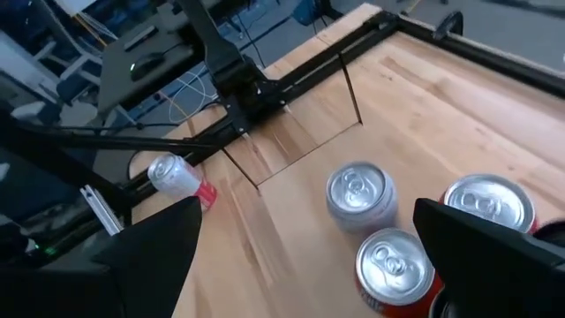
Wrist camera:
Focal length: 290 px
Would pushing the placed can located at (362, 203) toward the gripper mean moving it rightward in the camera's view?
No.
If the column index for the placed can located at (362, 203) were accidentally copied from the silver-topped can located at (483, 194), would it be too large or too small, with columns numbered left to right?
Too large.
